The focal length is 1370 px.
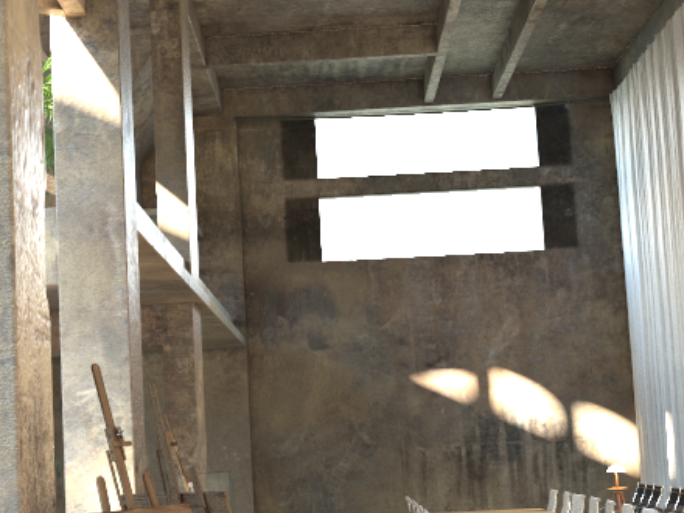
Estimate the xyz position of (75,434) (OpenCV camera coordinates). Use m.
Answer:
(-2.33, 1.56, 11.79)

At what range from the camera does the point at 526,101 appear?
95.9ft

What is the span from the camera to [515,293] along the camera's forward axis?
28.9 meters

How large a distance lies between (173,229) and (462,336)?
10731 mm

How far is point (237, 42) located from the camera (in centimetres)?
2539

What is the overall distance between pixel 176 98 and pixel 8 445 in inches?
592

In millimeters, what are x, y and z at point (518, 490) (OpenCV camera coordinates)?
(3641, 4849, 28295)

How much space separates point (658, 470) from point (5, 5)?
73.4 feet

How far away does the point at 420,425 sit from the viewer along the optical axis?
28471mm

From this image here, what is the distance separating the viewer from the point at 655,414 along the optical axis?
2592 centimetres

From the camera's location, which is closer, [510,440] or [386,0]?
[386,0]

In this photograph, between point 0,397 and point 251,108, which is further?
point 251,108

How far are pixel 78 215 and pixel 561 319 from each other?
18.2 meters

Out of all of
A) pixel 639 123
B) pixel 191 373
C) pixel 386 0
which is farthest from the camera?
pixel 639 123

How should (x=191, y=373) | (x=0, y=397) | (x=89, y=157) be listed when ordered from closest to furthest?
(x=0, y=397)
(x=89, y=157)
(x=191, y=373)

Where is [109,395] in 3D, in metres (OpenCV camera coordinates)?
(-2.04, 1.22, 11.84)

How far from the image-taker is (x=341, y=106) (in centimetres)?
2906

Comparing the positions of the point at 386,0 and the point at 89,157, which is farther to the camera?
the point at 386,0

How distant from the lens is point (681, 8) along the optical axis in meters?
23.0

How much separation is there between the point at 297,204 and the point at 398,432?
17.3 ft

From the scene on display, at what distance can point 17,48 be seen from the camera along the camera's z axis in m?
5.36

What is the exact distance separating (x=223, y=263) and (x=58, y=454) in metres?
5.25

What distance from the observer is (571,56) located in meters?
28.2
